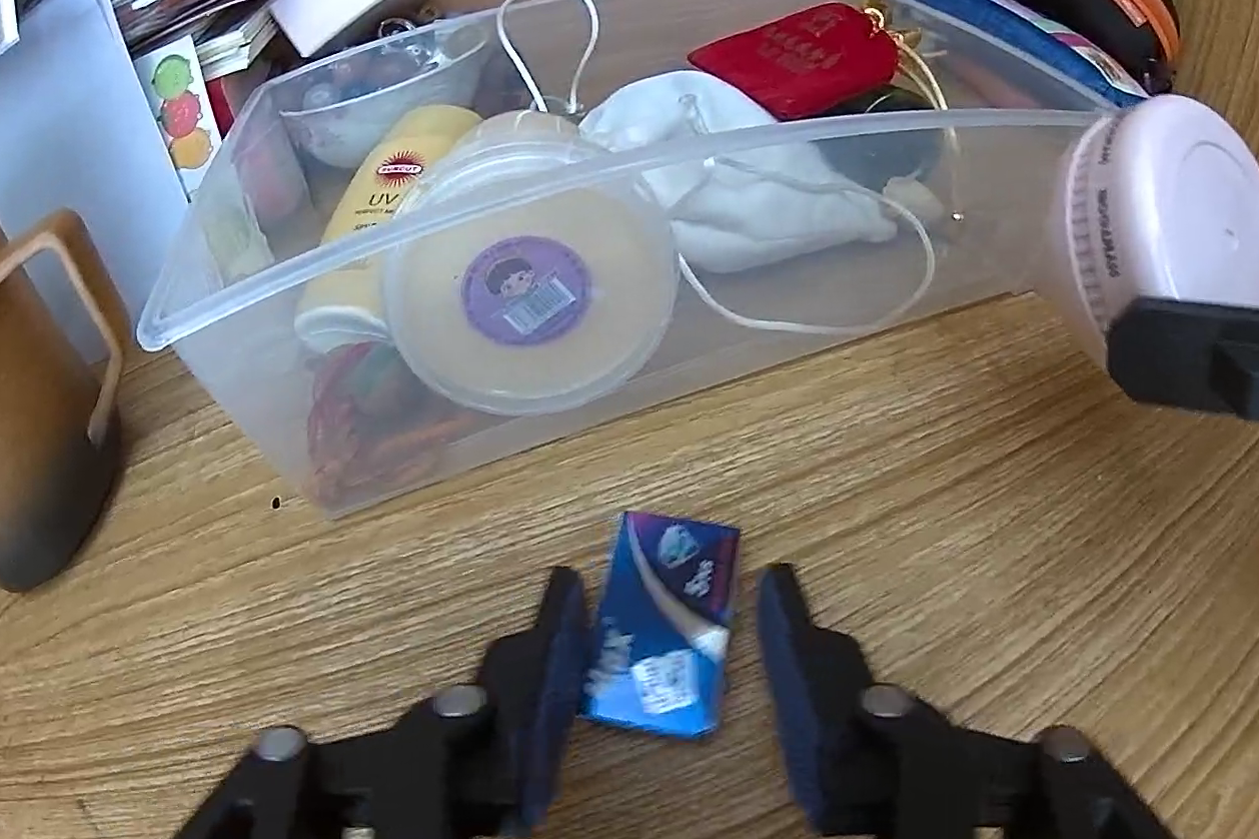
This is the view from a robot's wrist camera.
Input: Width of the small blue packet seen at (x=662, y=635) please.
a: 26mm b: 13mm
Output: a
